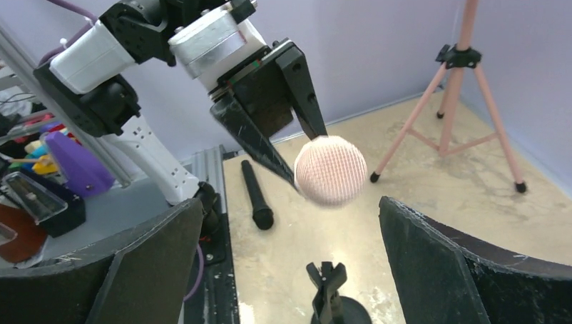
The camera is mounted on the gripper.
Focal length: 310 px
Input: How much distance separates the camera from the spot at pixel <93, 120> (millimetres)? Roughly is fine. Number only.
Output: 477
Input: Which one is less deep in the scene, the spot at pixel <565, 88> or the spot at pixel <352, 96>?
Output: spot at pixel <565, 88>
Input: Tell me which of the spot at pixel <166, 152> and the spot at pixel <68, 236> is more distant from the lens.
Output: spot at pixel <68, 236>
Input: Please report the distance between the lens and the spot at pixel <479, 8>. (Unit: millimetres) Roughly is fine. Number only.
Output: 741
Input: Depth reading at the spot at pixel <215, 155> (millimetres)? Roughly is fine. Number only.
Output: 941
Input: Estimate how far the spot at pixel <479, 8> lies from the spot at pixel <68, 236> in the physical scene. (Unit: millimetres) Roughly is fine. Number only.
Output: 1215
